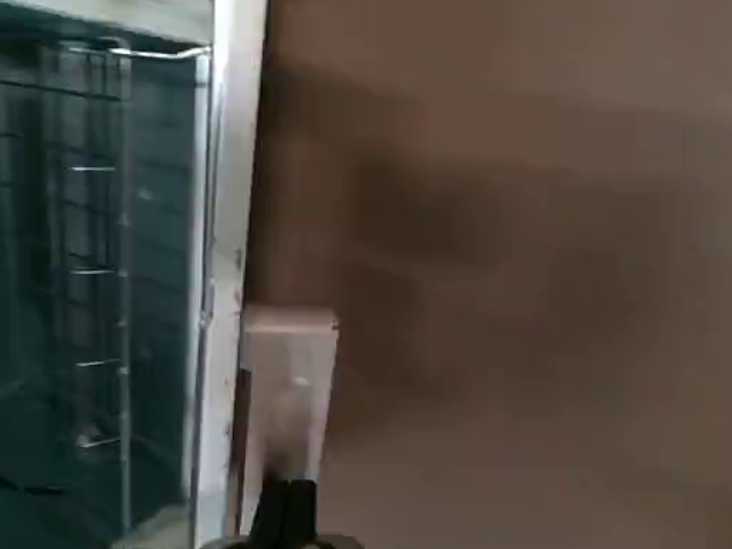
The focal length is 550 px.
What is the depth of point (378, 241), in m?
0.252
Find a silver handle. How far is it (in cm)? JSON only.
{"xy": [290, 382], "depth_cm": 15.2}
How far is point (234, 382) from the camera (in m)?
0.152
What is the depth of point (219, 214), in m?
0.146
